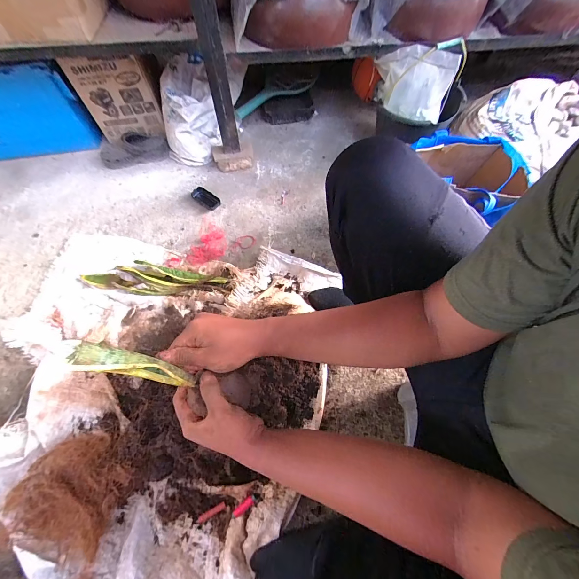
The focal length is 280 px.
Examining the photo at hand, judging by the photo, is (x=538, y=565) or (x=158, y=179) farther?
(x=158, y=179)

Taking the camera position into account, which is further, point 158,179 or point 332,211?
point 158,179

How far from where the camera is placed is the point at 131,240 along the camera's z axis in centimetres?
89.1

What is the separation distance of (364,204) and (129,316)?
2.287 feet

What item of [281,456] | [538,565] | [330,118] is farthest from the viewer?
[330,118]

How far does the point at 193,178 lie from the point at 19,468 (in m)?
0.91

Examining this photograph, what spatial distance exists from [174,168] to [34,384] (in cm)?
77.4

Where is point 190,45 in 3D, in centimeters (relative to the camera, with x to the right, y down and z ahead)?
(-25.1, -61.5, 71.4)

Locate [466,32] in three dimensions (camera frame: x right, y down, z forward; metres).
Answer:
(0.533, -0.776, 0.852)

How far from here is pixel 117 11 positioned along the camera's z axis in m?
0.75

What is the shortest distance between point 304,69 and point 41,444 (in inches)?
53.69

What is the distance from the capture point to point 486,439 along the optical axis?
1.144 feet

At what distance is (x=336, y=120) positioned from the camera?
1.11m

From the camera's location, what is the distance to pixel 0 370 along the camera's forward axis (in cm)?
73.3

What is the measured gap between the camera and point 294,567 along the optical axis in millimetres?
548

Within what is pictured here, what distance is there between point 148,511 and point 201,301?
18.69 inches

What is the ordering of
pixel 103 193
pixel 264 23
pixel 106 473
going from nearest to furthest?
pixel 106 473 < pixel 264 23 < pixel 103 193

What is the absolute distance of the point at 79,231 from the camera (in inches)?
36.18

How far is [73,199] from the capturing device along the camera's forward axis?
976 millimetres

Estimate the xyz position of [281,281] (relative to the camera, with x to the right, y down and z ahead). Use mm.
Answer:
(-22, -22, 811)

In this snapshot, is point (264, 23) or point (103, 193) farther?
point (103, 193)

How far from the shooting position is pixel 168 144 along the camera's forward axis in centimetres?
103.9

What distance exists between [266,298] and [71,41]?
80.4 cm
